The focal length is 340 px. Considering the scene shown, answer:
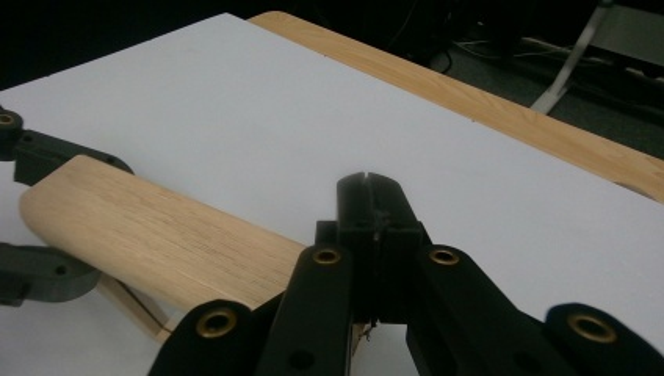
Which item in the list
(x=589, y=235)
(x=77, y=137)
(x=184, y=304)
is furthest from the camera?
(x=77, y=137)

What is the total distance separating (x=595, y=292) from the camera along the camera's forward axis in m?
0.224

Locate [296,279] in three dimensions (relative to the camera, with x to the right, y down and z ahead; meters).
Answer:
(-0.006, 0.017, 0.064)

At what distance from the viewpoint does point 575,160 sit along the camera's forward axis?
1.114 ft

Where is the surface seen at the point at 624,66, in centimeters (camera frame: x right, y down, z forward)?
(141.4, -58.5, 163.4)

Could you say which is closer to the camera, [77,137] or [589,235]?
[589,235]

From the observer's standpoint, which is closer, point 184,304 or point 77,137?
point 184,304

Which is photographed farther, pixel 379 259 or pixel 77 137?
pixel 77 137

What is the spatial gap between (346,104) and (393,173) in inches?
4.23

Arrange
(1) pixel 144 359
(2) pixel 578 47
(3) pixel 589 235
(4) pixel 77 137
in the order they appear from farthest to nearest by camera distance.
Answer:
1. (2) pixel 578 47
2. (4) pixel 77 137
3. (3) pixel 589 235
4. (1) pixel 144 359

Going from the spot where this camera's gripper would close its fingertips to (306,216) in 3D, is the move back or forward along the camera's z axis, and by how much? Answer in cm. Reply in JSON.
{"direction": "forward", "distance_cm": 14.8}

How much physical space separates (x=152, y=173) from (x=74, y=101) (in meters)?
0.157

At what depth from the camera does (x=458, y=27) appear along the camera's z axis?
1.731 meters

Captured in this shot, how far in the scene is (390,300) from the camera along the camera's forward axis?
8.0cm

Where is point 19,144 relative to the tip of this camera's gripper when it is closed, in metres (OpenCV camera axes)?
(-0.124, -0.022, 0.013)

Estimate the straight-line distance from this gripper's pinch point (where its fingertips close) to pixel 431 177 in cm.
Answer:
19.6

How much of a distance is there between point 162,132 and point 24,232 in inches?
5.17

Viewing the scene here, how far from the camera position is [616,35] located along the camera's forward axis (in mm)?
1286

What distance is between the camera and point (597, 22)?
1.269m

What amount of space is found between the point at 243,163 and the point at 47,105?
9.05 inches

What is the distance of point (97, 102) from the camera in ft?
1.158

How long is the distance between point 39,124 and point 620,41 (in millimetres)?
1758

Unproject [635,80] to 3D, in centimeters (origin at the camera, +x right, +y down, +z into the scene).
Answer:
(142.7, -50.2, 159.0)

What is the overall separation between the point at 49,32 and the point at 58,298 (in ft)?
2.519

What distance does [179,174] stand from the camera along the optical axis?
287mm

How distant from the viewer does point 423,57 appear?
1.608m

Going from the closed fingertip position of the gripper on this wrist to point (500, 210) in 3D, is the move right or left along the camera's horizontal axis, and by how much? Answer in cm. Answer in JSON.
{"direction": "right", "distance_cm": 12.5}
